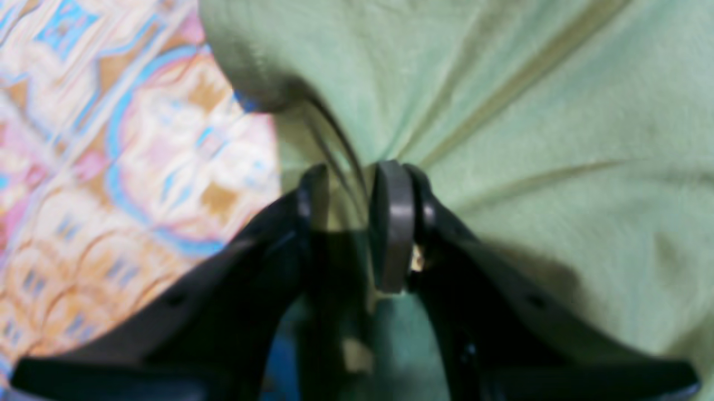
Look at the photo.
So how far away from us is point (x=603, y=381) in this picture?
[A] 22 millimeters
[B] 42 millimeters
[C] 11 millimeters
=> [B]
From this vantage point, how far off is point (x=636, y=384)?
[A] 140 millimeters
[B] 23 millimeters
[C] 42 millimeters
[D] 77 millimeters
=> [C]
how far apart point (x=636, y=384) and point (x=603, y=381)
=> 5 millimeters
